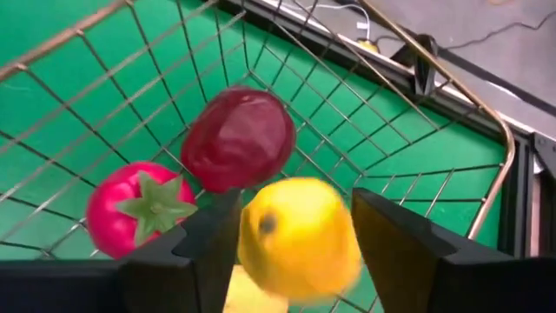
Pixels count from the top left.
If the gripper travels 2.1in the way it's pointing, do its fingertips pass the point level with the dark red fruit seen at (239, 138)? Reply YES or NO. NO.
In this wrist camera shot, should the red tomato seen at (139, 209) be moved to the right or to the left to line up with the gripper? Right.
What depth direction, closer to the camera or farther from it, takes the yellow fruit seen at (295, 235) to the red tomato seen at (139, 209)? Farther.
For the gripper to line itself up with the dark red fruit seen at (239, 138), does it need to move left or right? Left.
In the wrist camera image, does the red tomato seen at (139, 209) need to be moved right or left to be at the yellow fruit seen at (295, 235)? Right.
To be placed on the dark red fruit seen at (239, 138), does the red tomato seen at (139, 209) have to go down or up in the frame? Up.
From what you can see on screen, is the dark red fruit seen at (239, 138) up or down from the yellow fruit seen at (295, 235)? Up.
